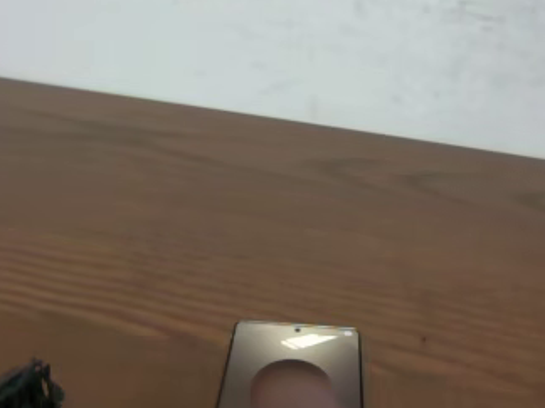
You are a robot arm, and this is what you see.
Range to the spot at pixel x=219, y=204? No need to be exact. Approximately 46 cm.
Depth check: which is nearer the camera, the spot at pixel x=101, y=345 or the white wall located at x=380, y=22? The spot at pixel x=101, y=345.
Need depth of the spot at pixel x=478, y=160 from the camera. No need to be exact. Approximately 57 cm.
How far is the spot at pixel x=396, y=99 from the white wall located at x=380, y=22? No need to be exact. Approximately 8 cm.
